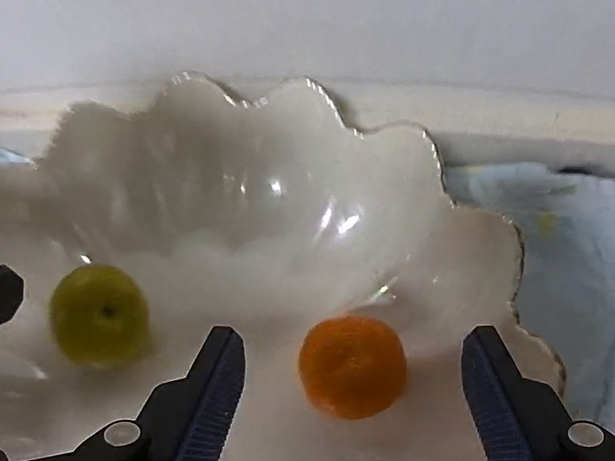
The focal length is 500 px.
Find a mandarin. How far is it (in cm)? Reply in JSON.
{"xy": [352, 366], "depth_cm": 18.8}
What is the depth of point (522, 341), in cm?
17.2
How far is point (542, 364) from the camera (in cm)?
16.1
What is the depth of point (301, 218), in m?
0.25
